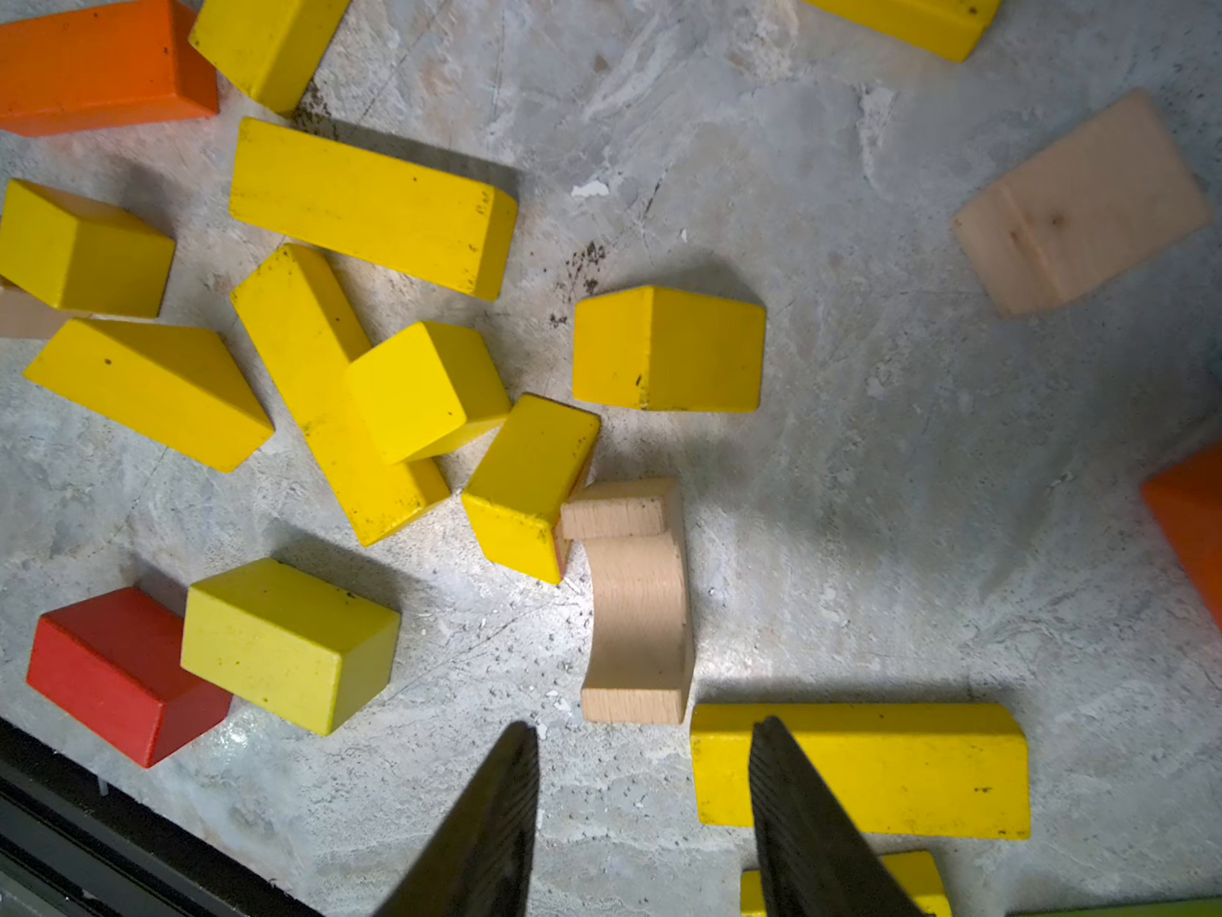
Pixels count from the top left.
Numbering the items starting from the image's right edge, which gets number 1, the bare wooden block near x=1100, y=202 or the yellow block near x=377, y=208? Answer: the bare wooden block
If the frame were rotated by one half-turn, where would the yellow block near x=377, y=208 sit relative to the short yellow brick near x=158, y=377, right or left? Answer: left
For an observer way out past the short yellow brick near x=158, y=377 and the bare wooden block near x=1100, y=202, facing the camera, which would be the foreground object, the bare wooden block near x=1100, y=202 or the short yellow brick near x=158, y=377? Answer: the short yellow brick
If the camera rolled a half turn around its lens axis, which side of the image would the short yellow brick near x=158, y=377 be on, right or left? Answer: right
